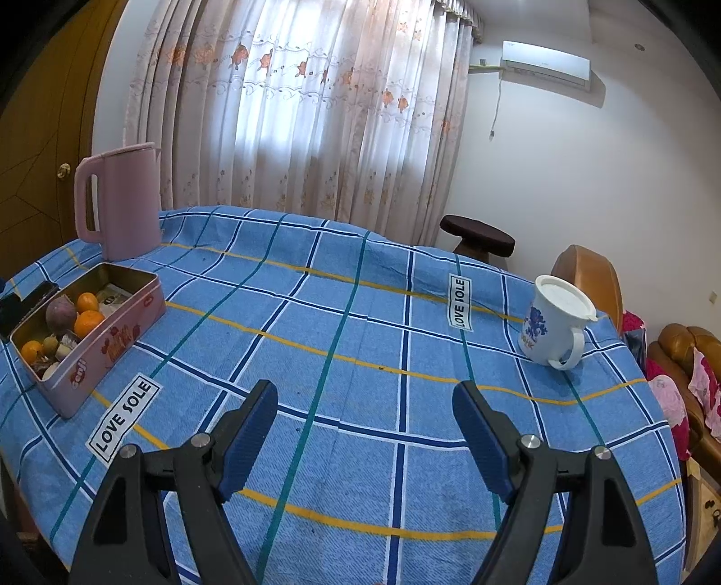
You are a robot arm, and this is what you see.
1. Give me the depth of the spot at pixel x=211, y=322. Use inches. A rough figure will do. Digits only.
11
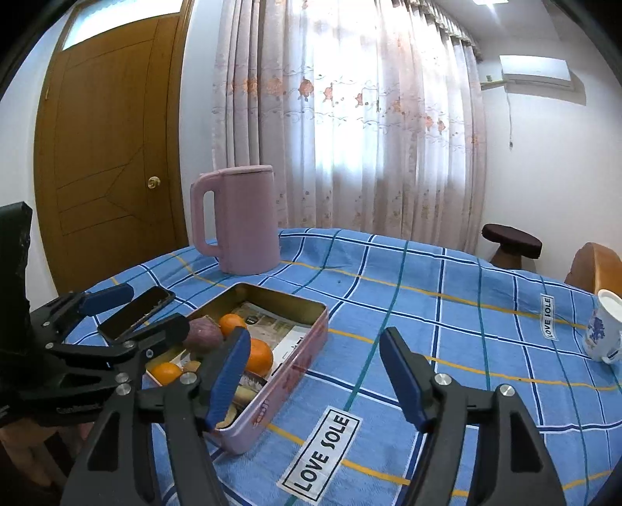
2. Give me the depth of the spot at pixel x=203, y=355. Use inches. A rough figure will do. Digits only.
9
